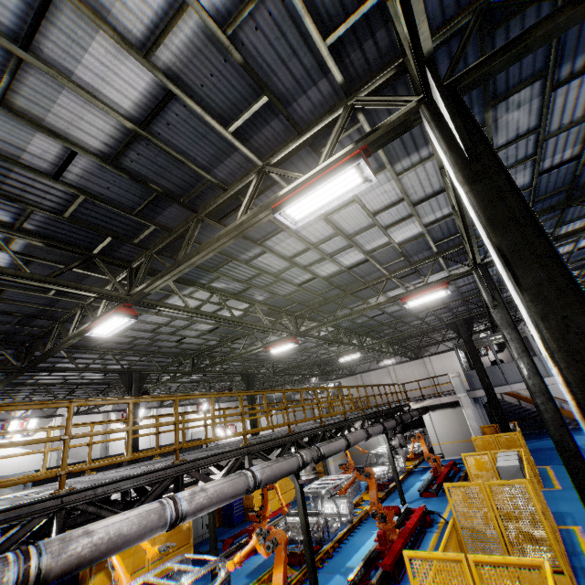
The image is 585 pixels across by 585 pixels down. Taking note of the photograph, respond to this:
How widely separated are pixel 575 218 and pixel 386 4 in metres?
11.0

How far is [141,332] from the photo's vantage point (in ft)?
42.0

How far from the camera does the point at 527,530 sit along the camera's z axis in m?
6.95

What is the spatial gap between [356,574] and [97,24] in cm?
1287

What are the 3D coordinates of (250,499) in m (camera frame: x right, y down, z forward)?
(-2.29, 11.41, 16.12)

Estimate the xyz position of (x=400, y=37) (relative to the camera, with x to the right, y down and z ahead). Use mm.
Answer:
(1371, -3234, 3703)

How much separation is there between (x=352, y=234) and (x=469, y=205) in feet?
17.7

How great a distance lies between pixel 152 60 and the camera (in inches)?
152

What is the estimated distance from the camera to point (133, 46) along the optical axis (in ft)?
12.1

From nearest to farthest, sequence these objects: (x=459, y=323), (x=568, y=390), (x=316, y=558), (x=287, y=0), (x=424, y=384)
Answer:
(x=568, y=390)
(x=287, y=0)
(x=316, y=558)
(x=459, y=323)
(x=424, y=384)

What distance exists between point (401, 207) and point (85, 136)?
6.98 meters

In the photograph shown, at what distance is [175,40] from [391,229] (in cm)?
684

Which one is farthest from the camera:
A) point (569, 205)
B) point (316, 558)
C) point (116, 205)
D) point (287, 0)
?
point (316, 558)

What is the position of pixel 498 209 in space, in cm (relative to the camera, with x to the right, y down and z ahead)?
(214, -86, 303)

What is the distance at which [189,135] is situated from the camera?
16.1 ft

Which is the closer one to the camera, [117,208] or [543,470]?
[117,208]

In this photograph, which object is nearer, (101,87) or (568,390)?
(568,390)

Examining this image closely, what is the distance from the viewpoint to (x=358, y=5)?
12.2ft

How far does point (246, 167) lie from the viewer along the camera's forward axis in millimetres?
5711

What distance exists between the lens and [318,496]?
43.9 ft

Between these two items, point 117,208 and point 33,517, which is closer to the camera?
point 33,517

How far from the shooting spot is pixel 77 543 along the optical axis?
394 cm

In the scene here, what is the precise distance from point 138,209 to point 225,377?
2360cm
